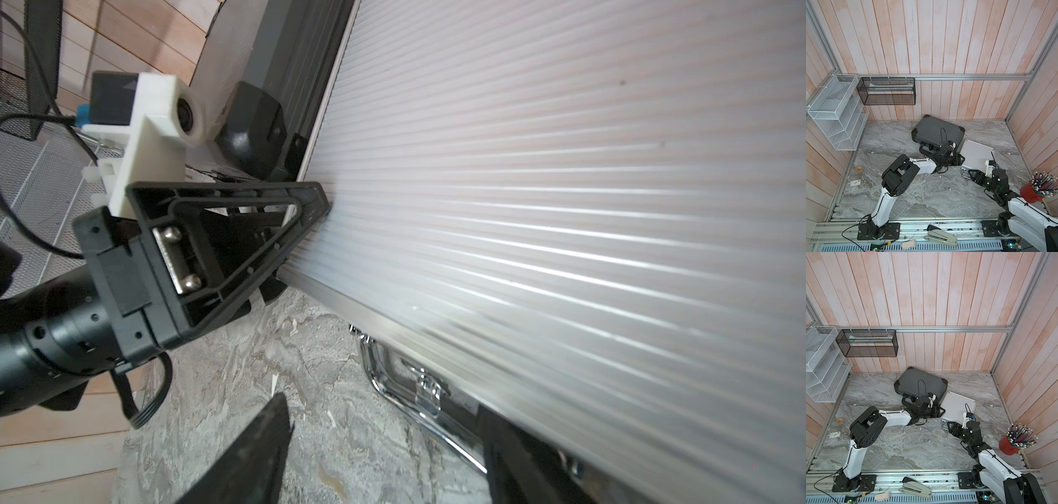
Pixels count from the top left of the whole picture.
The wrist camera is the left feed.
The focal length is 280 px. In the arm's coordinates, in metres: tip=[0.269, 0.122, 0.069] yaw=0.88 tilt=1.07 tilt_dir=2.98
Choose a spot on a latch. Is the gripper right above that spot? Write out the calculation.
Latch: at (430, 392)
Spot straight below the gripper: (389, 410)
Gap right in the picture ≈ -0.024 m, after correcting for the viewing angle (in raw pixels, the point is right of the landing spot)
Gap up in the picture ≈ 0.002 m
Picture right, in the arm's axes = (cos(yaw), sin(yaw)) = (cos(0.88), sin(0.88)) = (0.637, 0.771)
Picture up, in the arm's axes = (-sin(yaw), cos(yaw)) = (-0.771, 0.637)
Move = gap right × picture right + gap up × picture up = -0.024 × (0.637, 0.771) + 0.002 × (-0.771, 0.637) = (-0.017, -0.017) m
Goal = tip + move = (0.269, 0.122) + (-0.017, -0.017) = (0.252, 0.105) m
Length of the move = √((-0.017)² + (-0.017)²) = 0.024 m
Lined up (within 0.02 m)? 0.024 ≥ 0.02, so no
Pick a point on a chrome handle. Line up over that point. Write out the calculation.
Chrome handle: at (391, 392)
Spot straight below the gripper: (389, 410)
Gap right in the picture ≈ -0.051 m
Gap up in the picture ≈ 0.001 m
Picture right, in the arm's axes = (cos(yaw), sin(yaw)) = (cos(0.88), sin(0.88)) = (0.637, 0.771)
Picture up, in the arm's axes = (-sin(yaw), cos(yaw)) = (-0.771, 0.637)
Move = gap right × picture right + gap up × picture up = -0.051 × (0.637, 0.771) + 0.001 × (-0.771, 0.637) = (-0.033, -0.039) m
Goal = tip + move = (0.269, 0.122) + (-0.033, -0.039) = (0.236, 0.083) m
Length of the move = √((-0.033)² + (-0.039)²) = 0.051 m
Lined up to begin with (within 0.02 m)? 0.051 ≥ 0.02, so no
